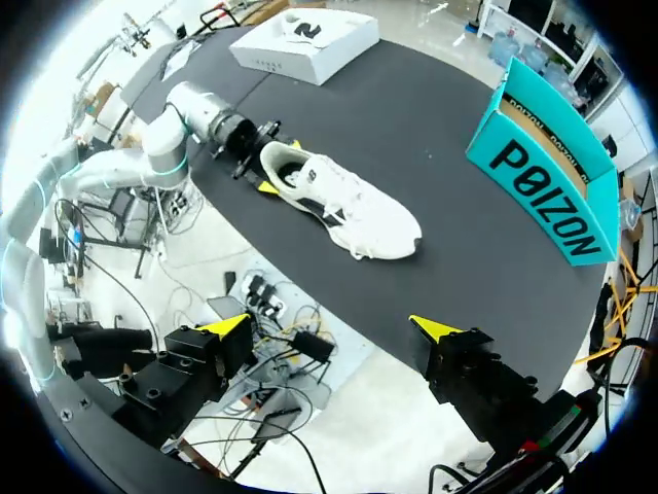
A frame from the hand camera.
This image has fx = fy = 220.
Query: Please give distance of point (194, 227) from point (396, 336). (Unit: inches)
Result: approx 61.3 in
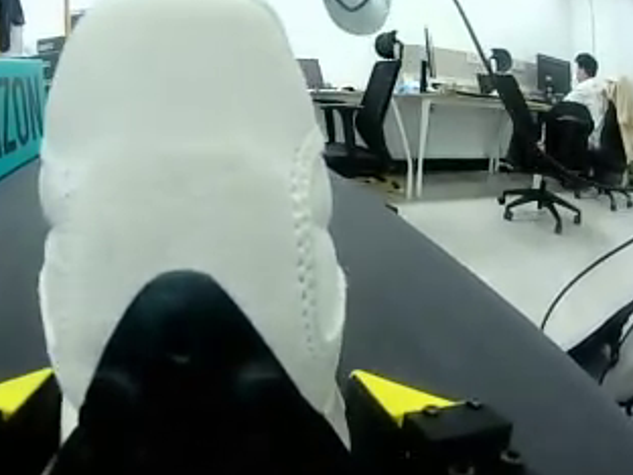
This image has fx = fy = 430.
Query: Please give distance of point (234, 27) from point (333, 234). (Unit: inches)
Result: approx 9.2 in
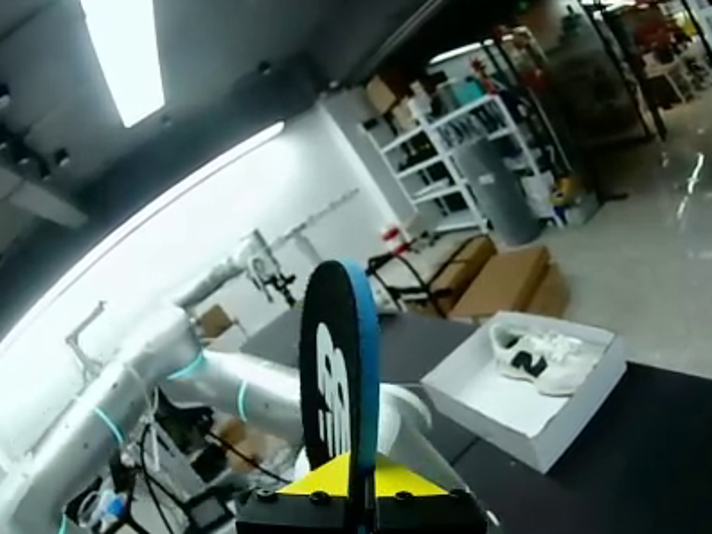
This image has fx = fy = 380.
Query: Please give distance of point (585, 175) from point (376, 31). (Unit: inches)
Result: approx 113.0 in
